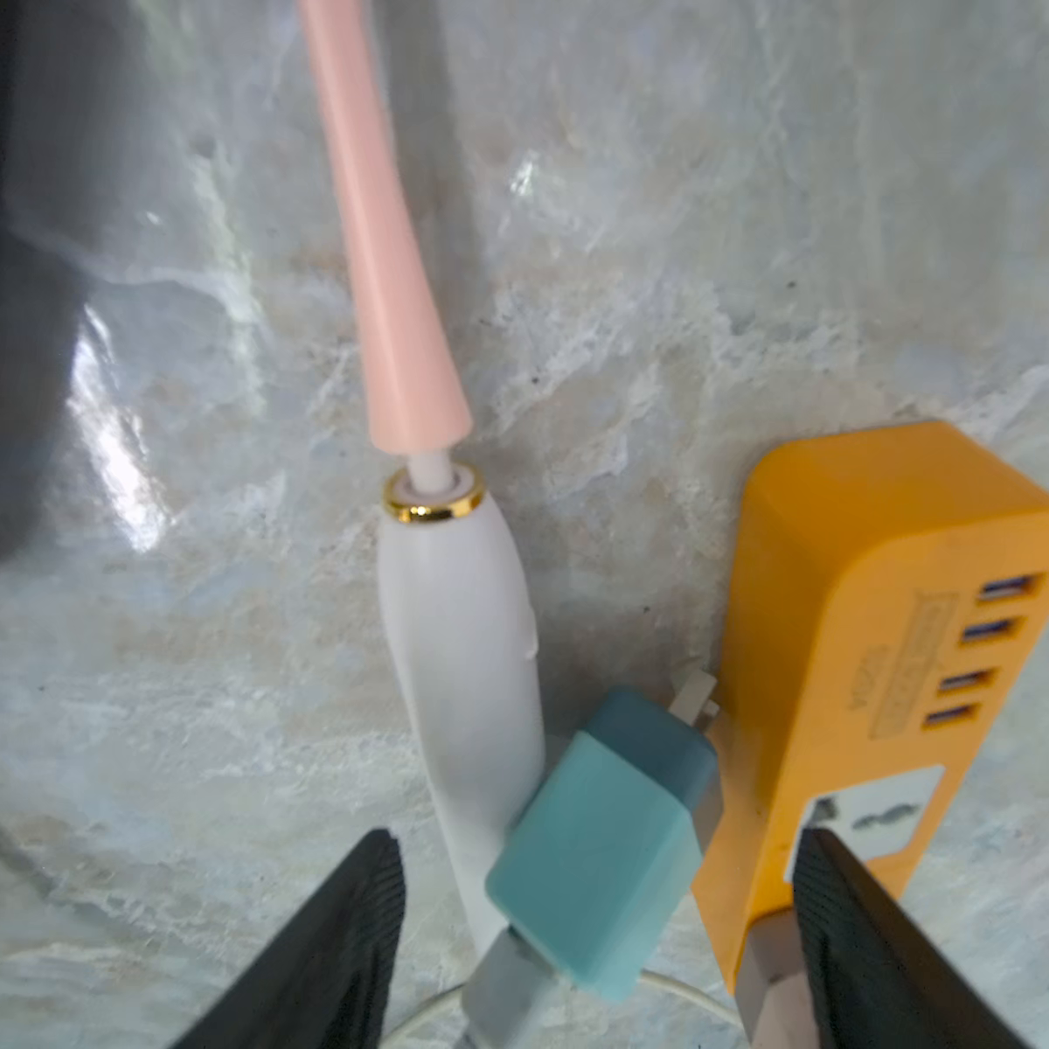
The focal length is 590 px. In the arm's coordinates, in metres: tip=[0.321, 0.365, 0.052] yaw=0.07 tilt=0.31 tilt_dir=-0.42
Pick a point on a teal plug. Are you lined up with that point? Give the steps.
Teal plug: at (587, 883)
Spot straight below the gripper: (588, 770)
Gap right in the image ≈ -0.003 m
Gap up in the image ≈ -0.011 m
Image right, in the arm's axes = (cos(yaw), sin(yaw)) = (cos(0.07), sin(0.07)) = (0.998, 0.070)
Image up, in the arm's axes = (-sin(yaw), cos(yaw)) = (-0.070, 0.998)
Move = gap right * image right + gap up * image up = -0.003 * (0.998, 0.070) + (-0.011) * (-0.070, 0.998) = (-0.002, -0.011) m
Goal = tip + move = (0.321, 0.365) + (-0.002, -0.011) = (0.319, 0.354) m
Distance to move = sqrt((-0.002)^2 + (-0.011)^2) = 0.011 m
Lined up (within 0.02 m)? 0.011 < 0.02, so yes
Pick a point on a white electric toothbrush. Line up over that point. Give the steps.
White electric toothbrush: at (448, 562)
Spot straight below the gripper: (588, 770)
Gap right in the image ≈ -0.019 m
Gap up in the image ≈ 0.044 m
Image right, in the arm's axes = (cos(yaw), sin(yaw)) = (cos(0.07), sin(0.07)) = (0.998, 0.070)
Image up, in the arm's axes = (-sin(yaw), cos(yaw)) = (-0.070, 0.998)
Move = gap right * image right + gap up * image up = -0.019 * (0.998, 0.070) + 0.044 * (-0.070, 0.998) = (-0.022, 0.043) m
Goal = tip + move = (0.321, 0.365) + (-0.022, 0.043) = (0.299, 0.408) m
Distance to move = sqrt((-0.022)^2 + 0.043^2) = 0.048 m
Lined up already (within 0.02 m)? 0.048 >= 0.02, so no
